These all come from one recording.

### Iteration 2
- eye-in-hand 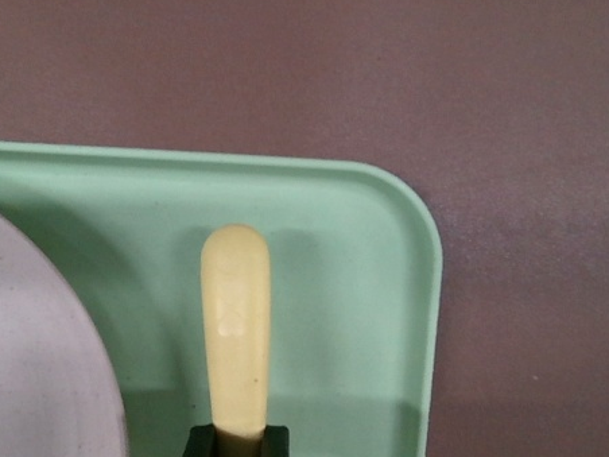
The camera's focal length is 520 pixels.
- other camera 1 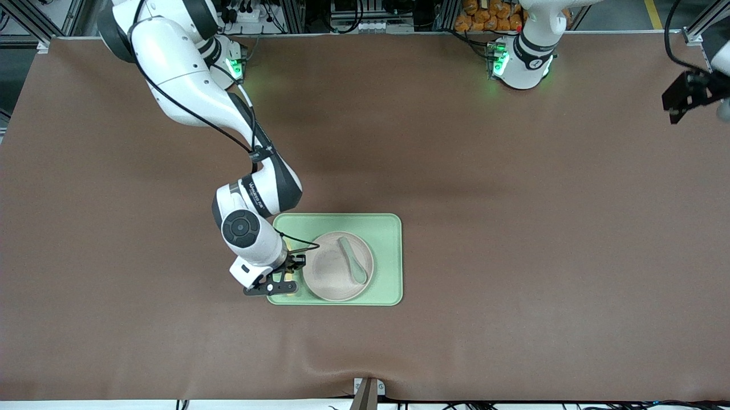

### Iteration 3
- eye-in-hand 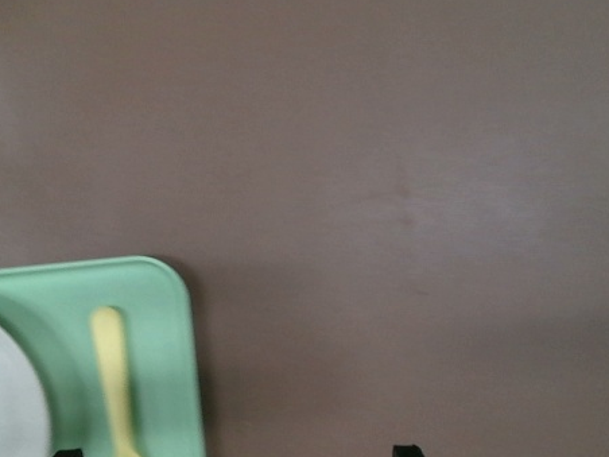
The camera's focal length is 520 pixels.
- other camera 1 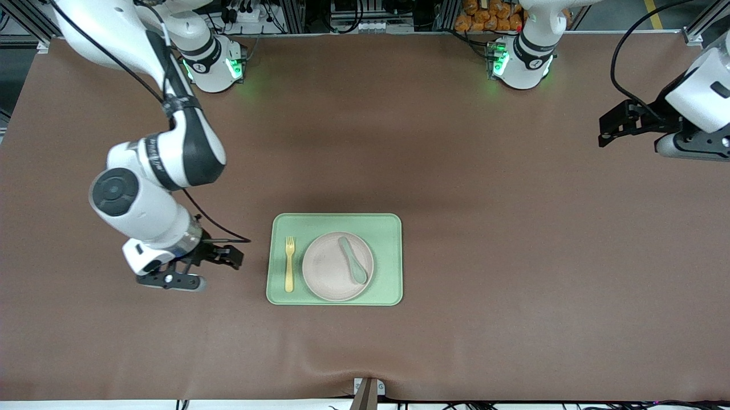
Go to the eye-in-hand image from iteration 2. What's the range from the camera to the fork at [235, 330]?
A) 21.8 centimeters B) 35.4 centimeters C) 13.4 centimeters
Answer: C) 13.4 centimeters
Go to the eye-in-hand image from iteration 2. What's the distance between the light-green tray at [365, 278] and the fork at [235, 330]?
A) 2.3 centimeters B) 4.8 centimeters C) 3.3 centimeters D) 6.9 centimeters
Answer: D) 6.9 centimeters
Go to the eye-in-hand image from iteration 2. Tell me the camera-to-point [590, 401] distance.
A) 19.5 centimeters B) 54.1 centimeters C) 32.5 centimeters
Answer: A) 19.5 centimeters
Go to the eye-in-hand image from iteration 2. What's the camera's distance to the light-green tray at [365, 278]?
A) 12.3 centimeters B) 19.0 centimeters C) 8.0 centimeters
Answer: B) 19.0 centimeters
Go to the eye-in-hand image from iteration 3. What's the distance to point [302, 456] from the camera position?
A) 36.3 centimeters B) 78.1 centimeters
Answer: A) 36.3 centimeters
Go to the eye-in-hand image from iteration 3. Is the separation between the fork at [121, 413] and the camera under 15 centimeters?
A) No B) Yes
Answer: A) No
